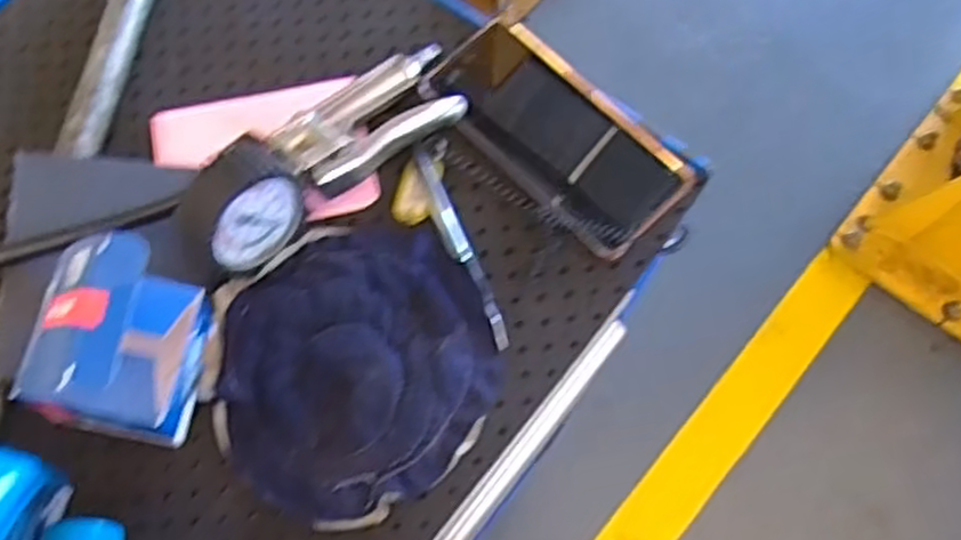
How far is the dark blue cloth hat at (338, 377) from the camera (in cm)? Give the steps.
Edges: (361, 225), (359, 529)
Physical size across the view ≈ 17.6 cm
Size in pixels = √((361 − 359)² + (529 − 225)²) = 304 px
Focal length ≈ 840 px
Distance = focal length × physical size ÷ size in pixels = 840 × 17.6 ÷ 304 = 48.6 cm
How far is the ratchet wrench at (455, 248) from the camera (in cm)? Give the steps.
Edges: (420, 147), (500, 351)
Physical size across the view ≈ 13.4 cm
Size in pixels = √((500 − 420)² + (351 − 147)²) = 219 px
Distance = focal length × physical size ÷ size in pixels = 840 × 13.4 ÷ 219 = 51.4 cm
